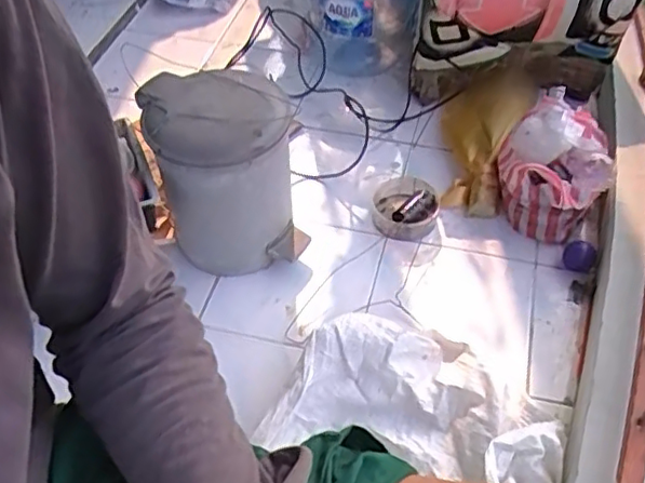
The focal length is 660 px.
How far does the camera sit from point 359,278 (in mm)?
1277

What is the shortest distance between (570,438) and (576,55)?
90.7 centimetres

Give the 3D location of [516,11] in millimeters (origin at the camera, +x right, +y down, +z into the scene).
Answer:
(410, -486, 1383)

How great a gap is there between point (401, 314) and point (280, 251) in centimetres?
26.8

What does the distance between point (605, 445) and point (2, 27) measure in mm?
998

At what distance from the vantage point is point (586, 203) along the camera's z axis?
1.270 meters

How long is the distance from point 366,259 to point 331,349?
28.9cm

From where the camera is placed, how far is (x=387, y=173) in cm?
156.2

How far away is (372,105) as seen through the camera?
1631 millimetres

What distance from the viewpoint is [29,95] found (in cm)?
27.4

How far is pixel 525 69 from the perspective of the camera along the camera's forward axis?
159.1 cm

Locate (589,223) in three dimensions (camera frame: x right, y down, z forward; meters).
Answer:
(0.536, -0.037, 1.314)

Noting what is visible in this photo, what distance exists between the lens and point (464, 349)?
110.0 cm

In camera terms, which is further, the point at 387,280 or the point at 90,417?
the point at 387,280

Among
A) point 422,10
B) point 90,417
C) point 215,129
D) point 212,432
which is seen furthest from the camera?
point 422,10

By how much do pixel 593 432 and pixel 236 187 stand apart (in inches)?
28.15

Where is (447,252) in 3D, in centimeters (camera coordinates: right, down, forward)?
(25.5, 2.2, 133.1)

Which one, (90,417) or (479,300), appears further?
(479,300)

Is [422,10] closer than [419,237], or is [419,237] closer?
[419,237]

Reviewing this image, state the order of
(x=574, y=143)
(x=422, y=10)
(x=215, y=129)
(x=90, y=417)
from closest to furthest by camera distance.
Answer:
(x=90, y=417), (x=215, y=129), (x=574, y=143), (x=422, y=10)

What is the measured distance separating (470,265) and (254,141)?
51.1 centimetres

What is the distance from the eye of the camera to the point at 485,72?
1581 millimetres

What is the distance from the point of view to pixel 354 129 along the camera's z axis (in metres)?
1.541
